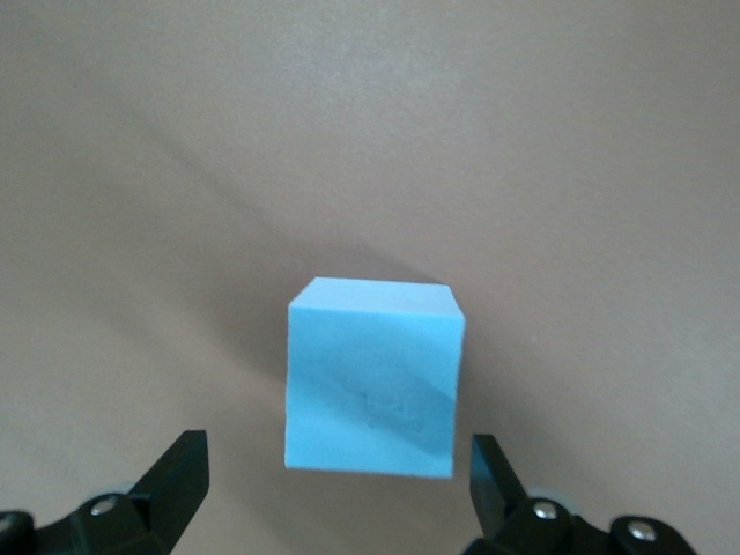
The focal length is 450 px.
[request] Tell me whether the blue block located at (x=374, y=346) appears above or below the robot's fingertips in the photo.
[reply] above
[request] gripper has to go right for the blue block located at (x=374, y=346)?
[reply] yep
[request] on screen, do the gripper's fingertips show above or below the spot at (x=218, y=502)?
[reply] above
